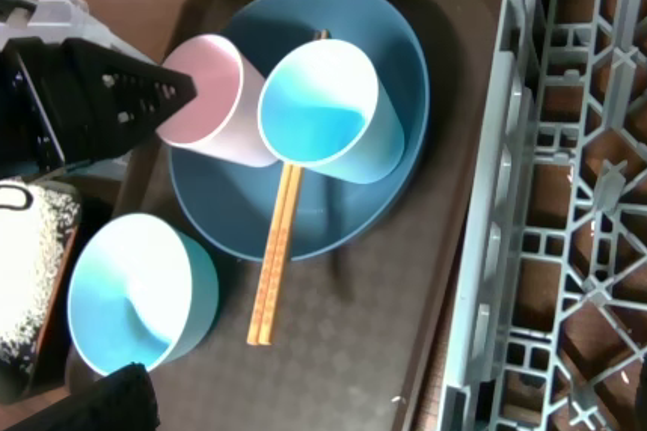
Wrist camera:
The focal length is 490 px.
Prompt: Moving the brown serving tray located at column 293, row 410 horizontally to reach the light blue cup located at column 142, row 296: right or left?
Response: Left.

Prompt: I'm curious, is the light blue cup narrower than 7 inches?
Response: Yes.

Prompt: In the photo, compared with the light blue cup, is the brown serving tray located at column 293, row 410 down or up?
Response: Down.

